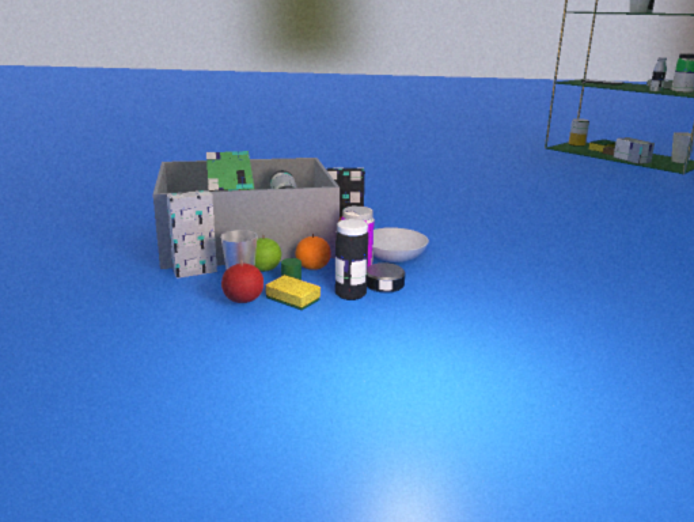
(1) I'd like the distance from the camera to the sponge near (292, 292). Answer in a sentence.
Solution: It's roughly 1.17 meters from the lens.
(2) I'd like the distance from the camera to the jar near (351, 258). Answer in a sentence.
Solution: It's roughly 1.17 meters from the lens.
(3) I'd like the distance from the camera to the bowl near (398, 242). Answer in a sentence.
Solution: It's roughly 1.48 meters from the lens.
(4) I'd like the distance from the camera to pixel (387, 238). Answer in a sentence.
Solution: It's roughly 1.48 meters from the lens.
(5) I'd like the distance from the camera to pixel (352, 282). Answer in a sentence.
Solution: It's roughly 1.19 meters from the lens.
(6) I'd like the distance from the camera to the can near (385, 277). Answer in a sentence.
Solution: It's roughly 1.23 meters from the lens.
